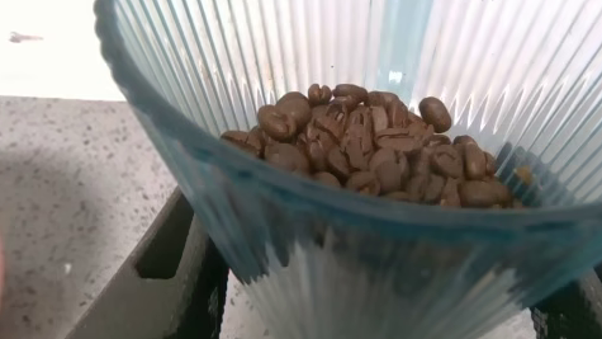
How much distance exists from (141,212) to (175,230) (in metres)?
0.138

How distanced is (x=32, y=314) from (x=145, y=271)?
13.5 cm

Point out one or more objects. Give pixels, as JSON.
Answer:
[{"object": "coffee beans", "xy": [371, 145]}]

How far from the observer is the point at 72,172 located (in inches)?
9.17

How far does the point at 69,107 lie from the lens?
10.51 inches

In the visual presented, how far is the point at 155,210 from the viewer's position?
21.8 cm

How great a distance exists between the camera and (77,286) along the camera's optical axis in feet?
0.622

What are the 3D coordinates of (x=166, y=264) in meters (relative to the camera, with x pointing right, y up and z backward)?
(-0.027, -0.019, -0.085)

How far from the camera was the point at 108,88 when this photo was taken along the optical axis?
0.275m

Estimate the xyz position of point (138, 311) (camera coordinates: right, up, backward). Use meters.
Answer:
(-0.028, -0.025, -0.074)

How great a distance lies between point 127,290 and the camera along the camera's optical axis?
78 mm

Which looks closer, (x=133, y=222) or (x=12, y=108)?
(x=133, y=222)

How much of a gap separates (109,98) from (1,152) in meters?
0.066

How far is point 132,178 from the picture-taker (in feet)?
0.761

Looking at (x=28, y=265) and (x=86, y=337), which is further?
(x=28, y=265)

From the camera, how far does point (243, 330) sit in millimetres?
178

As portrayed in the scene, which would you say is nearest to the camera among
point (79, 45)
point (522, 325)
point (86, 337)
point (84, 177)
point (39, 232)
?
point (86, 337)
